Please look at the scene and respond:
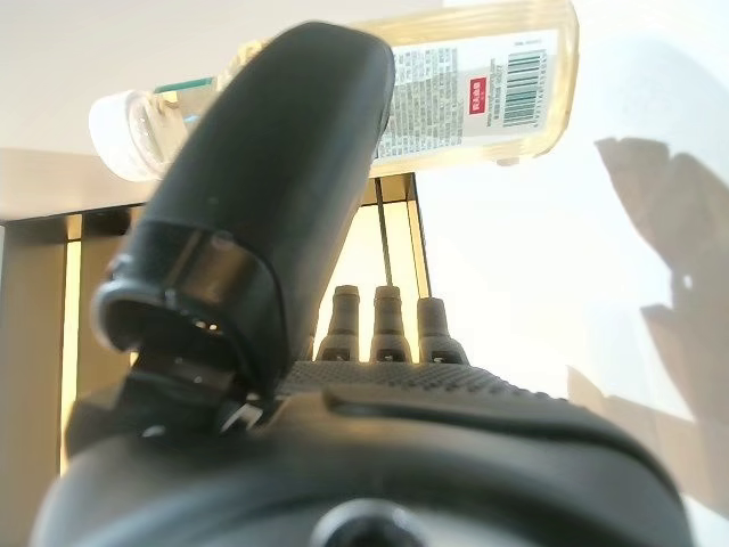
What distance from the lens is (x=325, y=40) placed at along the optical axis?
7.4cm

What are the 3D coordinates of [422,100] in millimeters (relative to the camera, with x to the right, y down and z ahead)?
(27, -55, 111)

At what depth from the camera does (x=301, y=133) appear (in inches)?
2.38

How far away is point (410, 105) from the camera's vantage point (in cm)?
11.2

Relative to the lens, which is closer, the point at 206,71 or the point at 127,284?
the point at 127,284

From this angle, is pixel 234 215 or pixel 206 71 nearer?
pixel 234 215

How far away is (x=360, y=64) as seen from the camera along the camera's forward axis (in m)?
0.076

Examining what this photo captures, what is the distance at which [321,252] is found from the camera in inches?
2.35

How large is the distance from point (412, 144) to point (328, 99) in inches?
2.36

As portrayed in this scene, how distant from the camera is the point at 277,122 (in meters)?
0.060

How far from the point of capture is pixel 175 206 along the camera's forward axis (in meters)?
0.052

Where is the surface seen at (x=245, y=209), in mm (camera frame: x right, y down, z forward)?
(-14, -9, 52)

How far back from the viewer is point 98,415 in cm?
5.5

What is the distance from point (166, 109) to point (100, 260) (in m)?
0.650

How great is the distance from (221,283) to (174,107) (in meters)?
0.102
